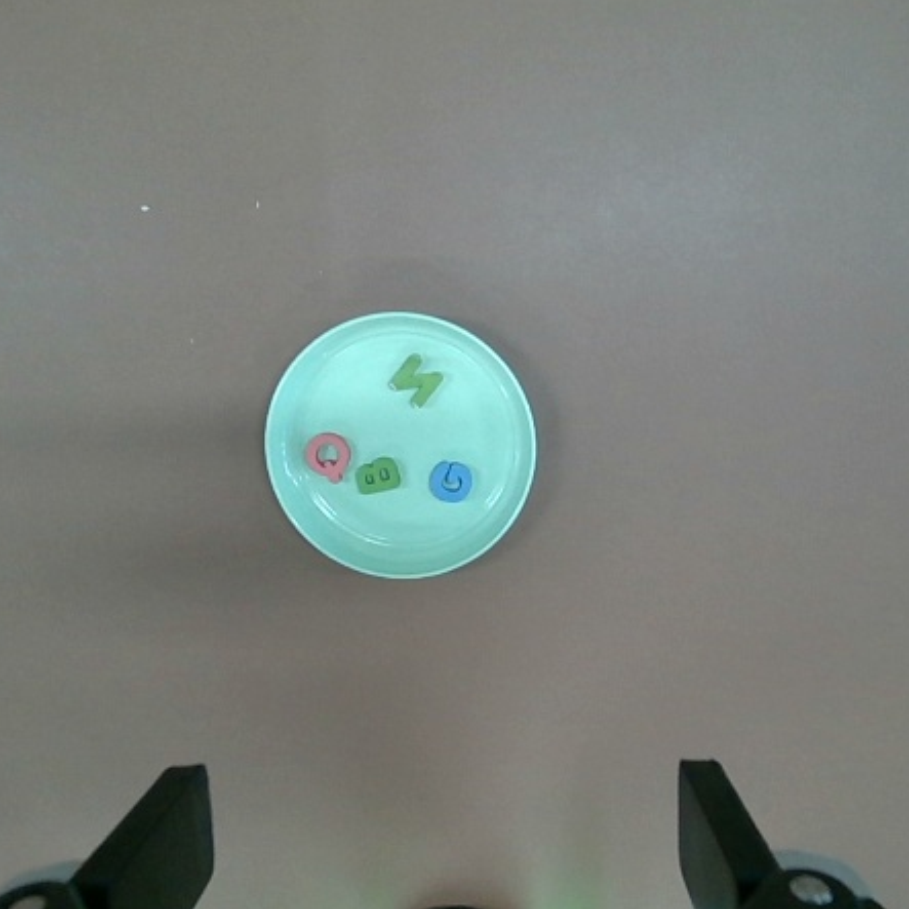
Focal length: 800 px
The green plate at [399, 431] width?
197 millimetres
From where this photo was taken, how far away is the green plate at [399, 431]?
600 millimetres
